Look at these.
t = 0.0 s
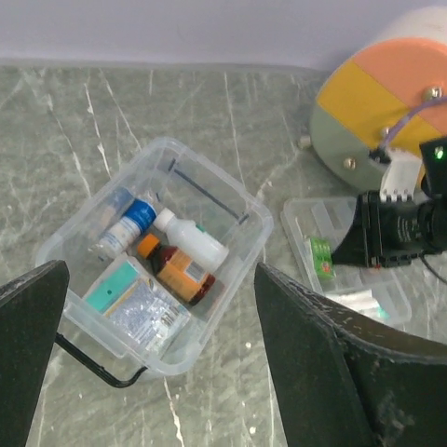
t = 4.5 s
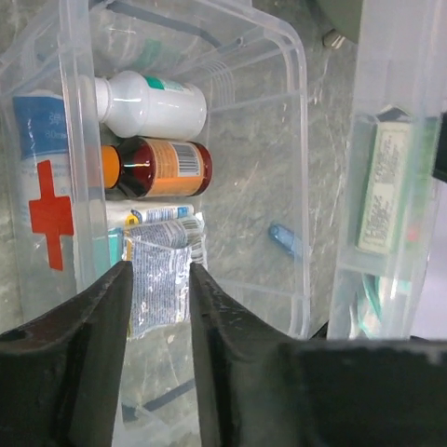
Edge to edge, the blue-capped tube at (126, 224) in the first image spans 0.03 m.
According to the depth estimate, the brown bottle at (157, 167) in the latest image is 0.26 m from the camera.
